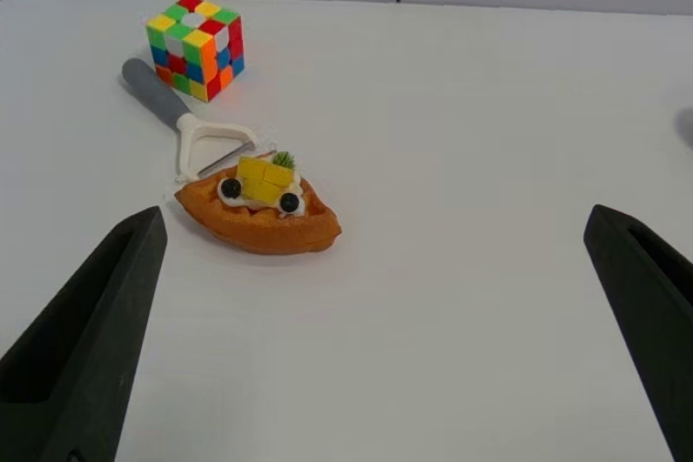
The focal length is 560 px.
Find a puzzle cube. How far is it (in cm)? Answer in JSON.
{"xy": [195, 34], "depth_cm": 44.7}
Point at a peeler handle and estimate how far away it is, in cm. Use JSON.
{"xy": [148, 88], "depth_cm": 46.4}
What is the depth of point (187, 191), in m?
0.381
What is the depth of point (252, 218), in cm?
36.8
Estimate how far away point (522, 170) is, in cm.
46.0
